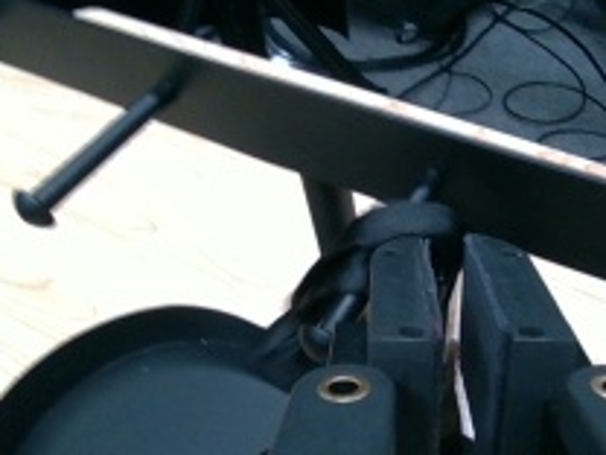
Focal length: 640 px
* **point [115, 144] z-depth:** 14.0 cm
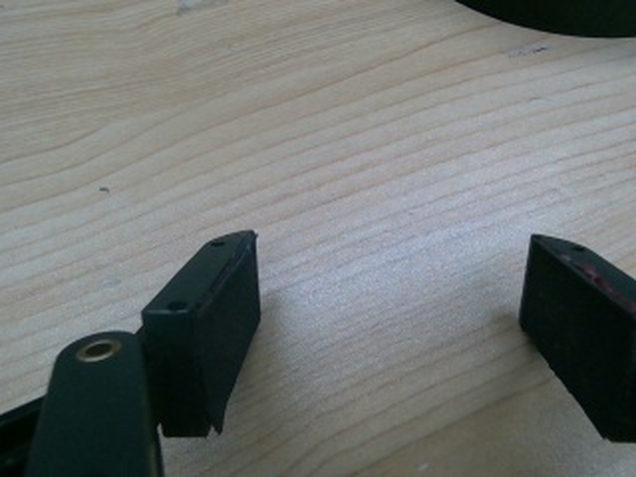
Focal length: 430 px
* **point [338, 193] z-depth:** 12.9 cm
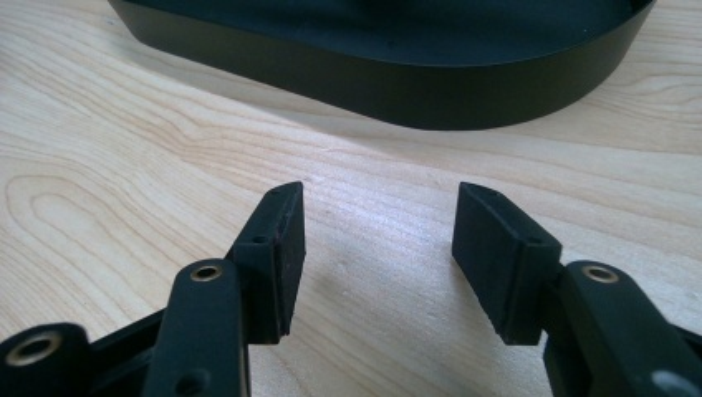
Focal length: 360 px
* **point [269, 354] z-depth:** 10.5 cm
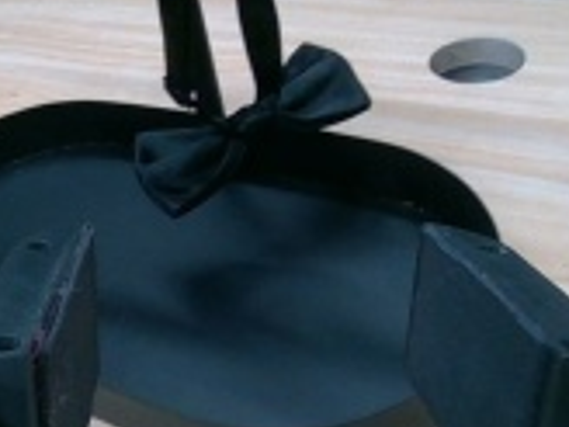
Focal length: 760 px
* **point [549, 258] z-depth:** 30.9 cm
